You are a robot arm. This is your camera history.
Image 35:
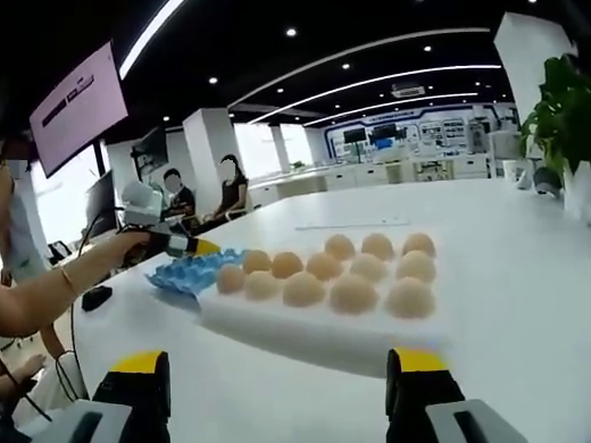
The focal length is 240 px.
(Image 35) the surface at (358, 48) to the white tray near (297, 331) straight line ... 4404 mm.
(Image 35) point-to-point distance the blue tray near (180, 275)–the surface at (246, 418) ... 314 mm.
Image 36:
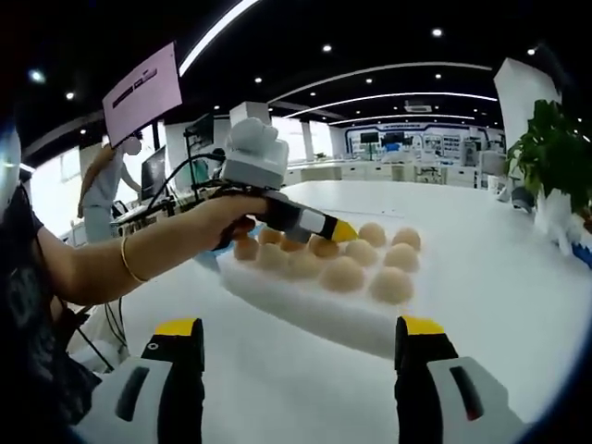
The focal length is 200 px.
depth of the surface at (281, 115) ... 5135 mm.
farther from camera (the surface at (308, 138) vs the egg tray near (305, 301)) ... The surface at (308, 138).
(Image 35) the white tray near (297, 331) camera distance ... 200 mm.
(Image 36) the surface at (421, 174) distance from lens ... 2614 mm.
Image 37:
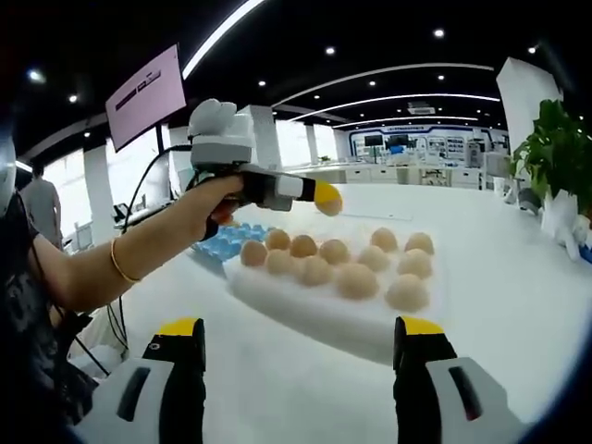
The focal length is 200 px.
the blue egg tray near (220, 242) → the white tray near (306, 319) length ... 263 mm.
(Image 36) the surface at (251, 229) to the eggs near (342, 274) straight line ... 124 mm.
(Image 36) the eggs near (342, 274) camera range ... 190 mm.
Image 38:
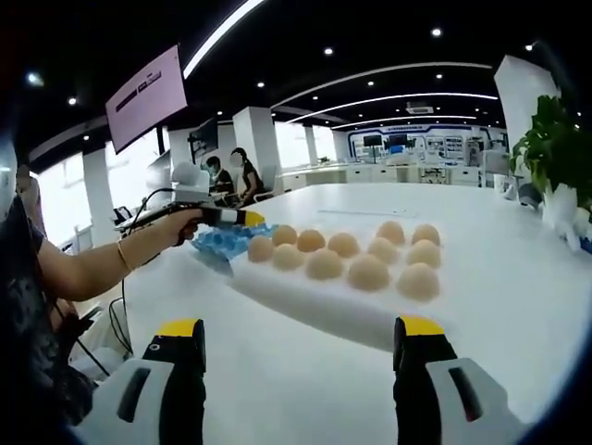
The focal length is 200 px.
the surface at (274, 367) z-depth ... 140 mm.
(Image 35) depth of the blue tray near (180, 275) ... 389 mm.
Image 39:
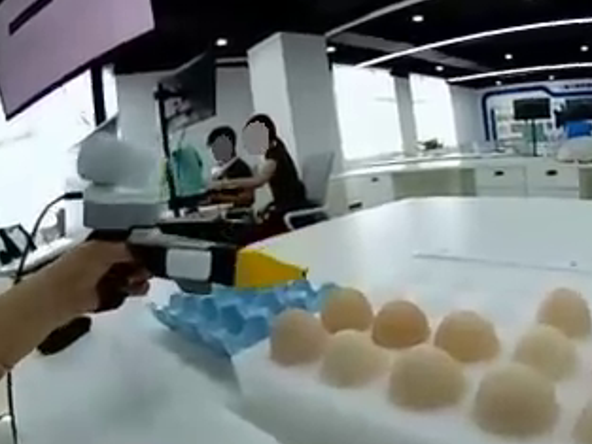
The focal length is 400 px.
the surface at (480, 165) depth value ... 2763 mm.
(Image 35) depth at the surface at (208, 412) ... 138 mm.
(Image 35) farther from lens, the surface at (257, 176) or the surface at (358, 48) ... The surface at (257, 176).
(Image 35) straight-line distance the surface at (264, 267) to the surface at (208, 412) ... 205 mm.
